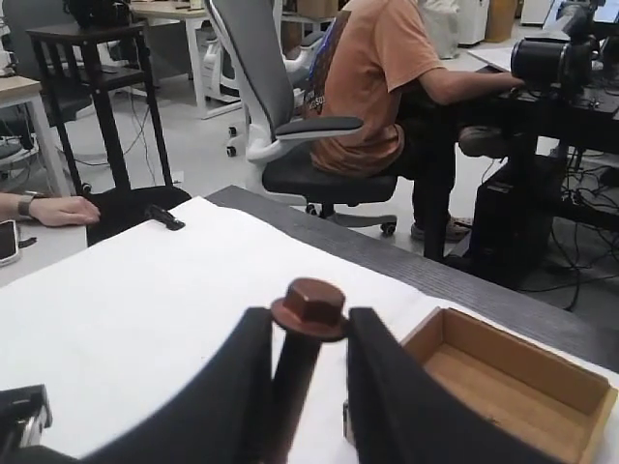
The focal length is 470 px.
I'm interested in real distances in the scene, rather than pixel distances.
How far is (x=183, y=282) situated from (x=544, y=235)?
1643 mm

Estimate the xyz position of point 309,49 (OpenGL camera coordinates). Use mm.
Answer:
(1, 921, -2716)

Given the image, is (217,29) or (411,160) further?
(411,160)

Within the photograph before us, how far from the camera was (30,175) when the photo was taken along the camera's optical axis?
2369 millimetres

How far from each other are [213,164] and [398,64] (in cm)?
168.1

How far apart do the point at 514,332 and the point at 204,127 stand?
3085 mm

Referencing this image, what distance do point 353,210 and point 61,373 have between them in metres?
1.682

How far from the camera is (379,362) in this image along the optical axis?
0.089m

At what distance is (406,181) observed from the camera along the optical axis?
2457 millimetres

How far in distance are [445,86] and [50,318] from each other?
1.021m

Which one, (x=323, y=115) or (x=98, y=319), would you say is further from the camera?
(x=323, y=115)

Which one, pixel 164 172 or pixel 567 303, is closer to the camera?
pixel 567 303

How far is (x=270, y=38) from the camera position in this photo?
5.334 ft

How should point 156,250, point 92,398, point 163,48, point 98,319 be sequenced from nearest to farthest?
point 92,398, point 98,319, point 156,250, point 163,48

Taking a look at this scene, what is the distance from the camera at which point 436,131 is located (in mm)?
1433

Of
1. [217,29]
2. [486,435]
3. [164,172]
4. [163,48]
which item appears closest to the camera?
[486,435]

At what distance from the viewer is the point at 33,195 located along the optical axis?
1.002 m

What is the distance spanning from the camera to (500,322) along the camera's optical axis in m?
0.501

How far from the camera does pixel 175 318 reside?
0.520 m

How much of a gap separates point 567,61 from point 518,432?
0.722 meters

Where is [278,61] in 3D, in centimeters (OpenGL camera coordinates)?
(-10.8, 51.2, -162.5)

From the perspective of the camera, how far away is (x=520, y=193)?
1558 millimetres

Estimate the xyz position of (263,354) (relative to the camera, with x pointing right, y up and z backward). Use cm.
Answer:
(-1.0, -3.0, -9.9)
